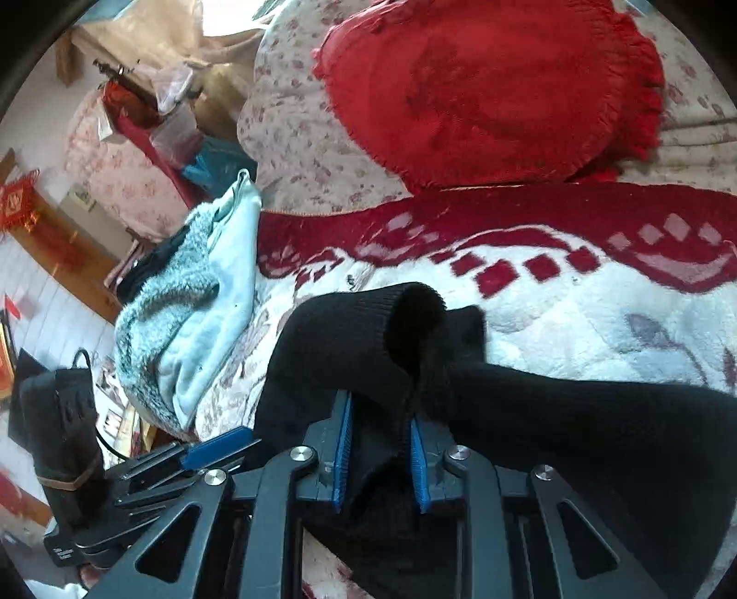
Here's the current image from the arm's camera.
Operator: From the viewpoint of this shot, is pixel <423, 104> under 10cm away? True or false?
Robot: false
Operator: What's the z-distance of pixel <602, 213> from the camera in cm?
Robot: 15.0
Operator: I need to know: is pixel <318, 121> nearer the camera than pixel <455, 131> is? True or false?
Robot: false
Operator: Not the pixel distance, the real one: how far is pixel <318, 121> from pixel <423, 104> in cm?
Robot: 34.1
